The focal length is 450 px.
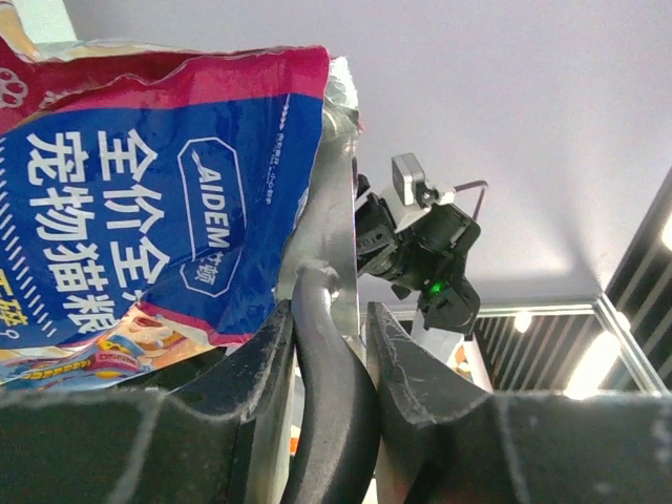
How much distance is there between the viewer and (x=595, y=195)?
2.764ft

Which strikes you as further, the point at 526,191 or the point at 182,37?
the point at 526,191

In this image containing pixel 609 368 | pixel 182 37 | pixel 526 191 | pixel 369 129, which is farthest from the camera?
pixel 609 368

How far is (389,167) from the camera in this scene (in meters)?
0.781

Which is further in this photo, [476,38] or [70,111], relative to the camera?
[476,38]

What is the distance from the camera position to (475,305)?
553 mm

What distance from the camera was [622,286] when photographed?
2.717m

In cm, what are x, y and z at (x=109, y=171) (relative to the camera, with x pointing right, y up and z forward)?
(-8.5, 3.0, 17.1)

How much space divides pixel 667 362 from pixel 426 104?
245.6 centimetres

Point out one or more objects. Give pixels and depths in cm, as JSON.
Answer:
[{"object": "bag", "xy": [93, 200], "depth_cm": 16.9}]

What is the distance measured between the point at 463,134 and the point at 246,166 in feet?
2.108

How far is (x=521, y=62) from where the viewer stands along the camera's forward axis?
670 millimetres

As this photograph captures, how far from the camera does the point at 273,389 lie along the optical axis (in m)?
0.078

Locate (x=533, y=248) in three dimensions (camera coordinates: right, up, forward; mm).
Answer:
(411, 8, 927)

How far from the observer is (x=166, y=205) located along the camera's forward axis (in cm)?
17.7

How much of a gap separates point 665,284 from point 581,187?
6.596 ft

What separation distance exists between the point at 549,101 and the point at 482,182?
16.9 centimetres

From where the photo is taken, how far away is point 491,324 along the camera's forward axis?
14.960 ft
